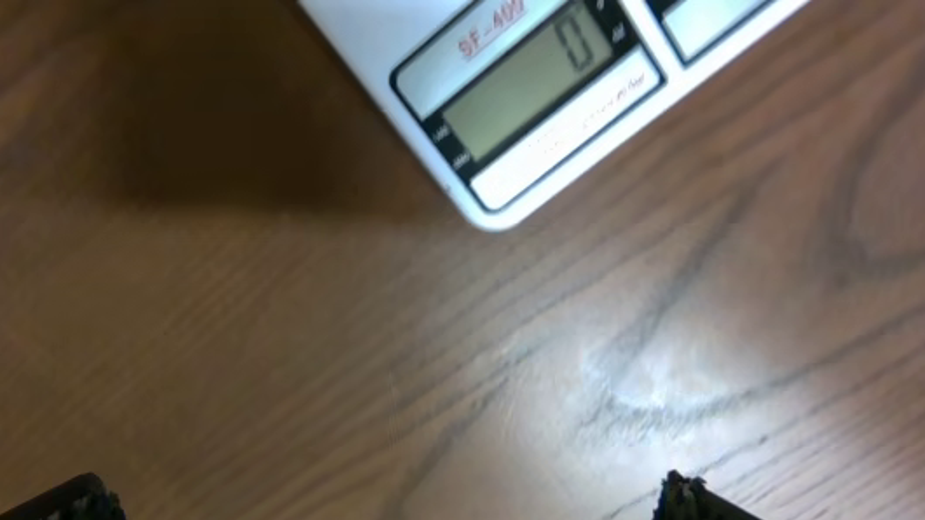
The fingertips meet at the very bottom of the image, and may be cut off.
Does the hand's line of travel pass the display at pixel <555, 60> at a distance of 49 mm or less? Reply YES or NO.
NO.
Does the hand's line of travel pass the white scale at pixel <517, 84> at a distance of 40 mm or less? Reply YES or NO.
NO.
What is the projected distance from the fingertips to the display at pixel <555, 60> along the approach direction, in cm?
11.8 cm.
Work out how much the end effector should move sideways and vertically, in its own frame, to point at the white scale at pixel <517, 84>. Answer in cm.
3.9 cm right, 6.0 cm up.
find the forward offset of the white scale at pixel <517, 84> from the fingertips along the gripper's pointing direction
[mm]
116 mm.
